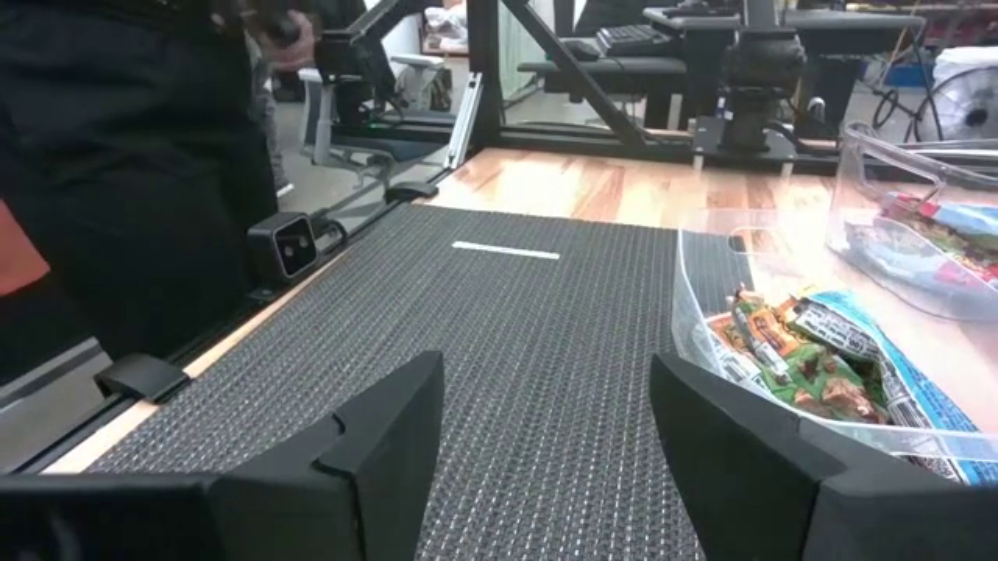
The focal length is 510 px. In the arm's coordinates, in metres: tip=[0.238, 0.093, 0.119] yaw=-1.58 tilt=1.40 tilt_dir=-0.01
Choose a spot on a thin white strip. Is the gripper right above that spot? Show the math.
Thin white strip: pixel (459, 243)
Spot straight below the gripper: below the image
Offset right in the image ≈ -0.052 m
Offset up in the image ≈ 0.358 m
Image right, in the arm's axes = (cos(yaw), sin(yaw)) = (cos(-1.58), sin(-1.58)) = (-0.009, -1.000)
Image up, in the arm's axes = (-sin(yaw), cos(yaw)) = (1.000, -0.009)
Move = offset right × image right + offset up × image up = -0.052 × (-0.009, -1.000) + 0.358 × (1.000, -0.009) = (0.358, 0.049) m
Target = tip + move = (0.238, 0.093) + (0.358, 0.049) = (0.596, 0.142) m
Distance to move = √(0.358² + 0.049²) = 0.361 m
Lined up (within 0.02 m)? 0.361 ≥ 0.02, so no
